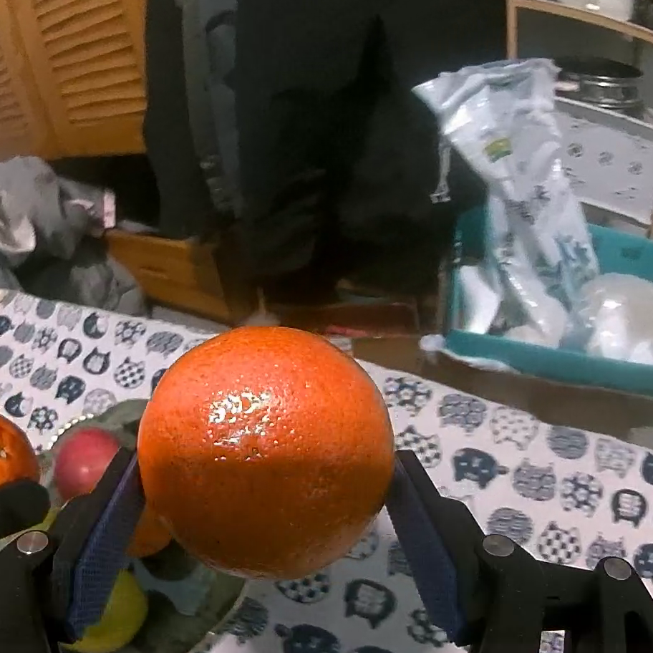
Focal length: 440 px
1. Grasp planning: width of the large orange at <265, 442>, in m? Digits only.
0.061
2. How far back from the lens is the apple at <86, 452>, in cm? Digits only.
32.7
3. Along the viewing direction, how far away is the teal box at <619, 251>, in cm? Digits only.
50.9
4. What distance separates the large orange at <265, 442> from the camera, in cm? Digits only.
9.0
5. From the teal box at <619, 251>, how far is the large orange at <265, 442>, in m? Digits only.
0.710
